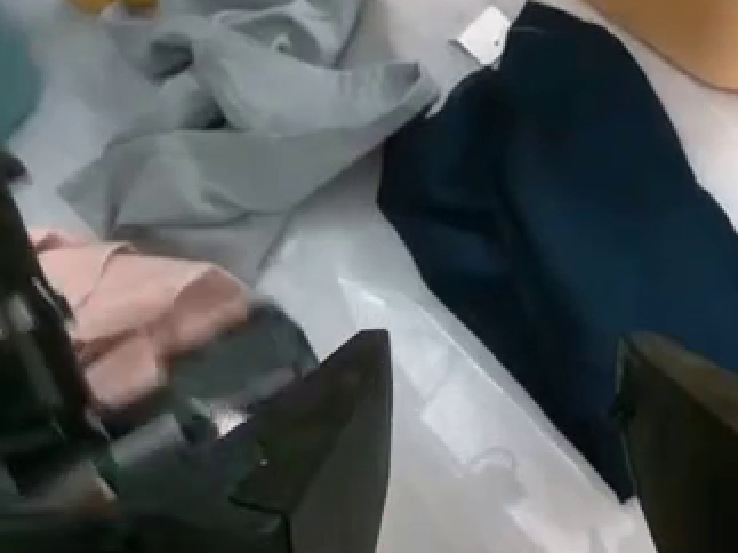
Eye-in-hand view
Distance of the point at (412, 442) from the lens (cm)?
The point at (412, 442) is at a depth of 41.9 centimetres.
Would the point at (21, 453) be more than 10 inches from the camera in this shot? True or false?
false
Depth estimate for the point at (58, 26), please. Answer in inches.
The estimated depth of the point at (58, 26) from the camera is 25.1 inches.
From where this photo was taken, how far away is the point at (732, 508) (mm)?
The range from the camera to the point at (732, 508) is 70 millimetres.
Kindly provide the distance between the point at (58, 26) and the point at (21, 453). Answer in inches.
Measured point to point, the point at (58, 26) and the point at (21, 453) are 20.9 inches apart.
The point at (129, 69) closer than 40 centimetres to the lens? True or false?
false
